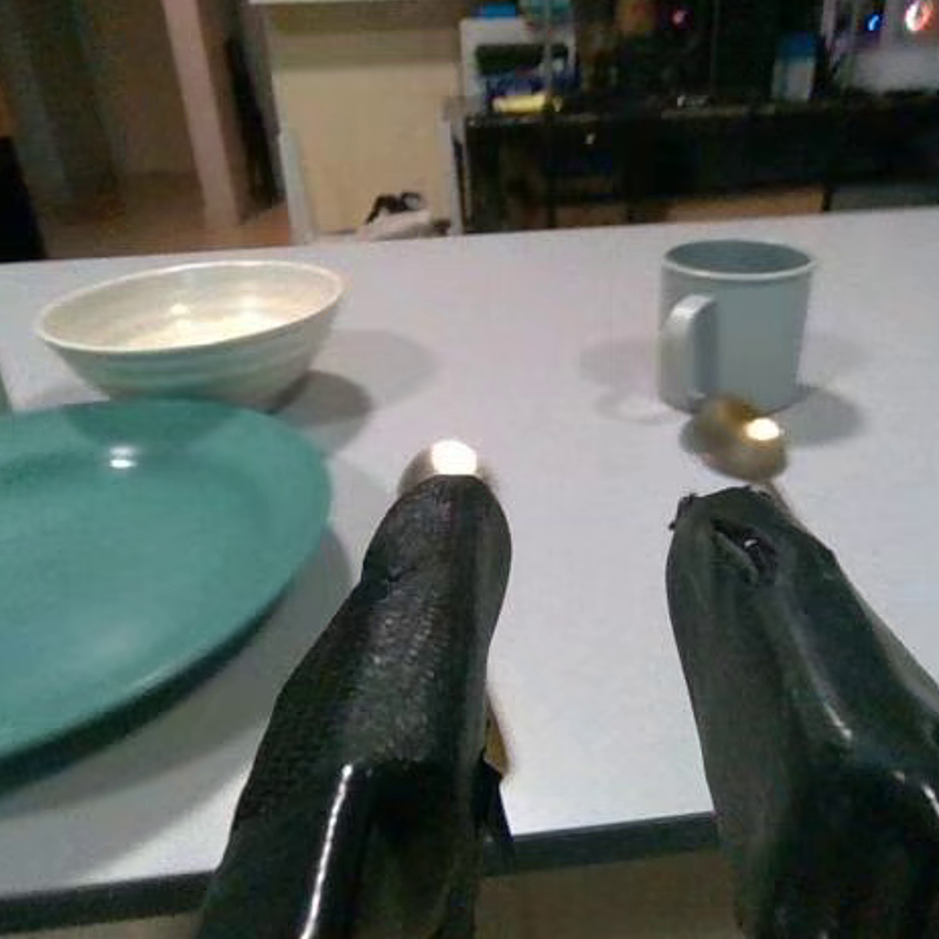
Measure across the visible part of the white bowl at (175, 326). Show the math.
Actual size ≈ 15.7 cm
Edge pixels: (40, 314), (323, 340)
Size in the image = √((323 − 40)² + (340 − 314)²) = 284 px
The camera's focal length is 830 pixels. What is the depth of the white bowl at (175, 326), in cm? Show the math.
Distance = focal length × actual size ÷ size in the image = 830 × 15.7 ÷ 284 = 45.9 cm
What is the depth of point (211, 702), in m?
0.255
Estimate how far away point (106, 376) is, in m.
0.377
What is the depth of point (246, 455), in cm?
35.5
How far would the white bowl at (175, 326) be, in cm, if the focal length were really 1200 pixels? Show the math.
Distance = focal length × actual size ÷ size in the image = 1200 × 15.7 ÷ 284 = 66.3 cm
